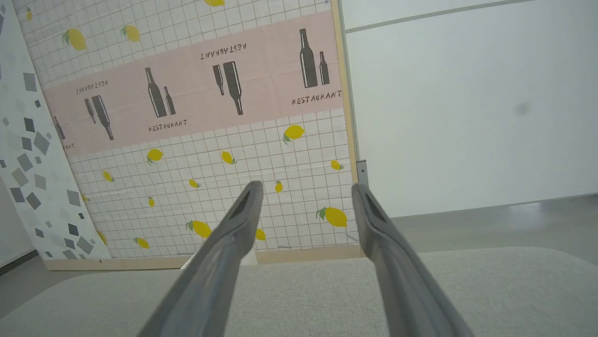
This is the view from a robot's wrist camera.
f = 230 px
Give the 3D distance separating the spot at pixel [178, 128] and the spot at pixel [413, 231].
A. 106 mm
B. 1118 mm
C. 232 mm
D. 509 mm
B
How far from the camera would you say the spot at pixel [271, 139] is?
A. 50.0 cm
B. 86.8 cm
B
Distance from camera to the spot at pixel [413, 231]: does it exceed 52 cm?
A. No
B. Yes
B
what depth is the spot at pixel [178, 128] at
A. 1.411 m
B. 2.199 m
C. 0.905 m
C
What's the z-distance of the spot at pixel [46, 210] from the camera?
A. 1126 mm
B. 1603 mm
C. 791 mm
A
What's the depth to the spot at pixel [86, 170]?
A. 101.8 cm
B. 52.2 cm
A
